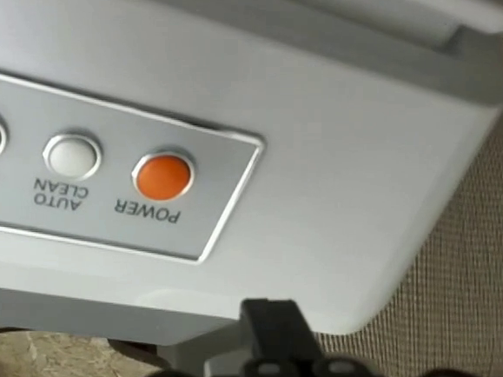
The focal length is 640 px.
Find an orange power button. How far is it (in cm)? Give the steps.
Position in the image: (163, 175)
Opposite edges: (134, 182), (194, 170)
Size in the image = sqrt((194 - 134)**2 + (182 - 170)**2) = 61 px
Actual size ~ 1.7 cm
Distance from the camera = focal length * actual size / size in the image = 640 * 1.7 / 61 = 17.8 cm
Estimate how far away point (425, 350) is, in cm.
57.3
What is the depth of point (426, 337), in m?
0.574
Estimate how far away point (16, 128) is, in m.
0.163
